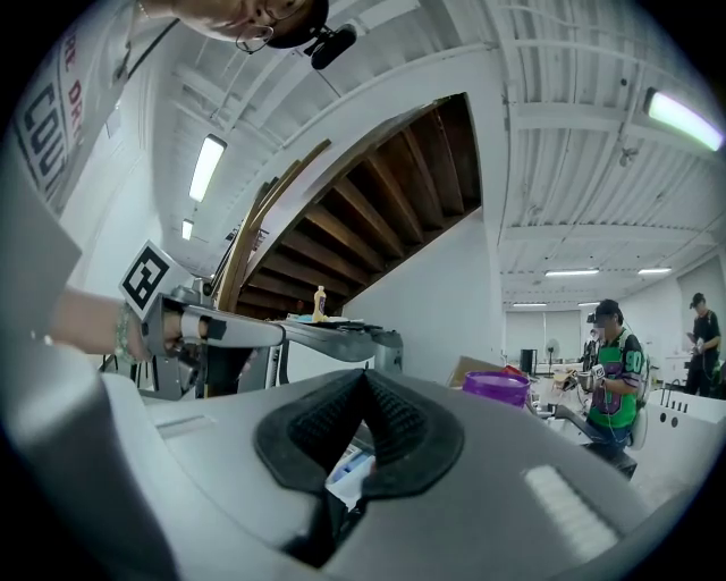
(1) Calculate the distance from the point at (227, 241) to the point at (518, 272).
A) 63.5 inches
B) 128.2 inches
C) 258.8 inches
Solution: C)
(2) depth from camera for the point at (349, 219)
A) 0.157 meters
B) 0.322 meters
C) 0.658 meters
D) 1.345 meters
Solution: D)
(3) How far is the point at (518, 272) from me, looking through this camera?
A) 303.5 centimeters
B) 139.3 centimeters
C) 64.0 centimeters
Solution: A)
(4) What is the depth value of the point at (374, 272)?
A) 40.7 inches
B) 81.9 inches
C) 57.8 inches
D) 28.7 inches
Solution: B)
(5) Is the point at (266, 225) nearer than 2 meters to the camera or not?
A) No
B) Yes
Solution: B)
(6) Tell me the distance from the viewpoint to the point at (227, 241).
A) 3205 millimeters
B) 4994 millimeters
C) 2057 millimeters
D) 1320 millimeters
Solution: A)
